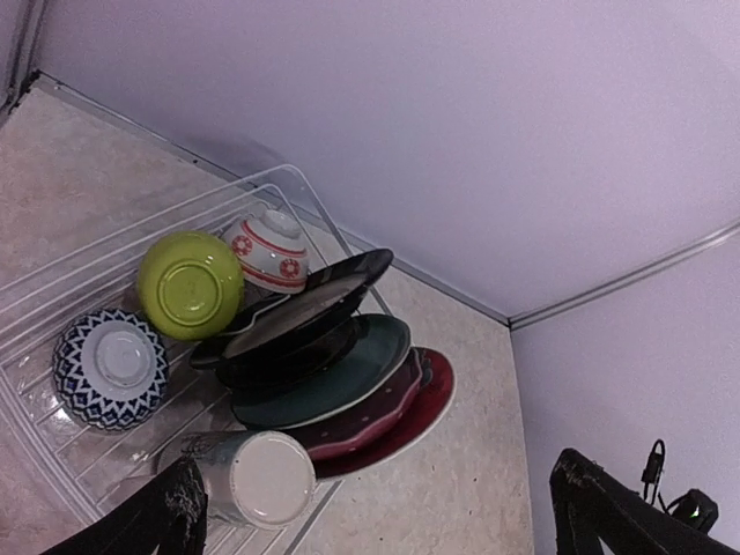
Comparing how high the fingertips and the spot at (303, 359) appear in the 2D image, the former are lower.
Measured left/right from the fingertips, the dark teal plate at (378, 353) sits 0.7 centimeters to the right.
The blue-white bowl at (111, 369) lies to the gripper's left.
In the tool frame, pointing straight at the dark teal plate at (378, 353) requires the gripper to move down.
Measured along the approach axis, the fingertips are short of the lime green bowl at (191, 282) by 24.2 centimeters.
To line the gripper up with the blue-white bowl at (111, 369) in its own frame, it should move 20.9 centimeters to the left and 10.1 centimeters down.
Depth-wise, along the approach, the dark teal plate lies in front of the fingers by 24.3 centimeters.
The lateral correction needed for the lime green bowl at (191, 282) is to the left.
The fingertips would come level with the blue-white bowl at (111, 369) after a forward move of 15.6 centimeters.
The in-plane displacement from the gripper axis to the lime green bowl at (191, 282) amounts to 16.0 centimeters to the left and 6.6 centimeters down.
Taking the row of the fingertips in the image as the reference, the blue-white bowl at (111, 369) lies above it.
